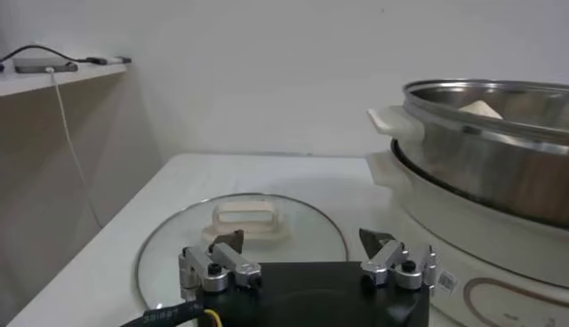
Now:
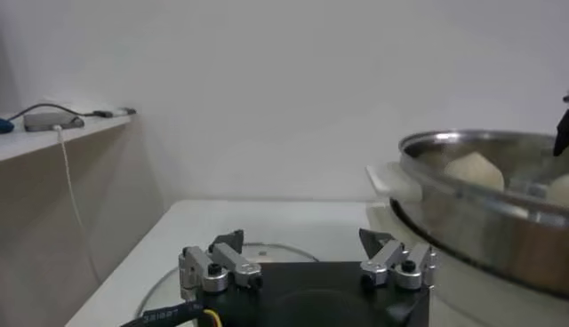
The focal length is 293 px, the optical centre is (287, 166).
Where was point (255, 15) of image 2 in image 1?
out of view
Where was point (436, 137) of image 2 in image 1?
[440, 85]
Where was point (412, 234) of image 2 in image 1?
[415, 175]
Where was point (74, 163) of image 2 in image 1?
[70, 113]
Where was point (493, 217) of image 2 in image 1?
[497, 149]
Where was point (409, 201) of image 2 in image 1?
[411, 140]
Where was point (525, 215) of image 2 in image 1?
[530, 144]
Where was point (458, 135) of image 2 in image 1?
[463, 84]
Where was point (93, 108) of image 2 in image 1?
[87, 55]
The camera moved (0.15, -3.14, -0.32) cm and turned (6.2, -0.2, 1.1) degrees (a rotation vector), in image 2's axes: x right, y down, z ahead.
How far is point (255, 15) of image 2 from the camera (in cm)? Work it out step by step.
Same point in image 1: out of view, so can't triangulate
Estimated depth: about 59.5 cm
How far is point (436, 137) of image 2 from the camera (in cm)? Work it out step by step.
Same point in image 1: (440, 85)
Lens distortion: small
Corrected for the turn = (440, 85) rotated by (-6.2, 0.2, -1.1) degrees = (436, 115)
Shift in y = 115 - 137 = -22 px
Pixels from centre = 115 - 166 = -51 px
Depth = (focal length * move down - pixels from centre * move ahead) / shift = (293 * (-3.14) - (-51) * (-0.32)) / (-22) = (-920.02 - 16.32) / (-22) = -936.34 / (-22) = 42.6 cm
